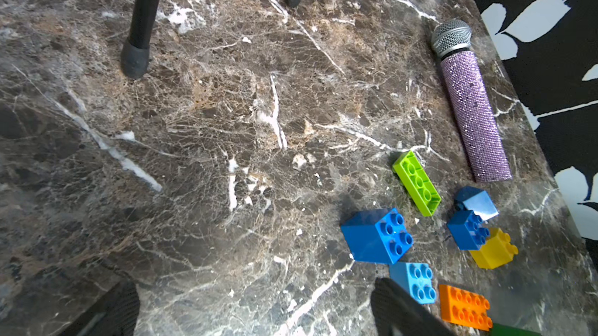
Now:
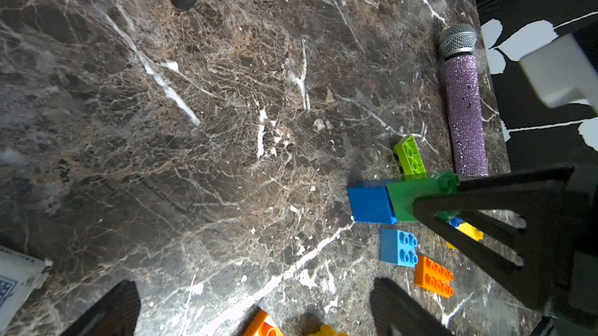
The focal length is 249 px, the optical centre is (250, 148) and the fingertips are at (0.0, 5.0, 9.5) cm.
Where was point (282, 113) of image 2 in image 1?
[255, 157]
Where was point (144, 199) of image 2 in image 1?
[104, 282]
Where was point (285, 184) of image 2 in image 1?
[265, 234]
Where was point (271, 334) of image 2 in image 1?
out of view
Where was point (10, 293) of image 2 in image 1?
out of view
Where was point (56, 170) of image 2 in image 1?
[7, 270]
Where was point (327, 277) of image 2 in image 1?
[327, 330]
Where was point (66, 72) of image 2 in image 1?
[16, 167]
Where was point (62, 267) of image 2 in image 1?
out of view
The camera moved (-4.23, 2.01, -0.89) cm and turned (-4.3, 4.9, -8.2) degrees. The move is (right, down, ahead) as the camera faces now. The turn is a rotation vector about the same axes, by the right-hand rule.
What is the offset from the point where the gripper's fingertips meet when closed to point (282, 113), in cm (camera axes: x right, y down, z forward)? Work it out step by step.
In image 1: (255, 157)
Lens distortion: small
With the camera's turn undone = (255, 157) rotated by (4.3, -4.9, 8.2) degrees = (234, 137)
Shift in x = 234 - 282 = -48 px
Pixels from centre = 234 - 250 = -16 px
Depth = (focal length · move right - pixels from centre · move ahead) / shift = (249 · (-4.23) - (-16) · (-0.89)) / (-48) = (-1053.27 - 14.24) / (-48) = -1067.51 / (-48) = 22.2 cm
Right of the camera = (x - centre x) · depth / focal length = (282 - 250) · 22.2 / 249 = 2.9 cm
Down from the camera = (y - centre y) · depth / focal length = (113 - 148) · 22.2 / 249 = -3.1 cm
Offset = (right, down, depth) - fingertips = (2.9, -3.1, 22.2) - (0.0, 5.0, 9.5) = (2.9, -8.1, 12.7) cm
Would closing now pinch that exact spot? no
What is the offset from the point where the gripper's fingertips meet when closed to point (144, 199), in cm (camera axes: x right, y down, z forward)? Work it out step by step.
In image 1: (104, 282)
Lens distortion: small
With the camera's turn undone = (104, 282) rotated by (4.3, -4.9, 8.2) degrees = (62, 242)
Shift in x = 62 - 144 = -82 px
Pixels from centre = 62 - 250 = -188 px
Depth = (focal length · move right - pixels from centre · move ahead) / shift = (249 · (-4.23) - (-188) · (-0.89)) / (-82) = (-1053.27 - 167.32) / (-82) = -1220.59 / (-82) = 14.9 cm
Right of the camera ≈ -6.4 cm
Down from the camera ≈ 2.9 cm
Offset = (right, down, depth) - fingertips = (-6.4, 2.9, 14.9) - (0.0, 5.0, 9.5) = (-6.4, -2.1, 5.4) cm
Would closing now pinch that exact spot? no
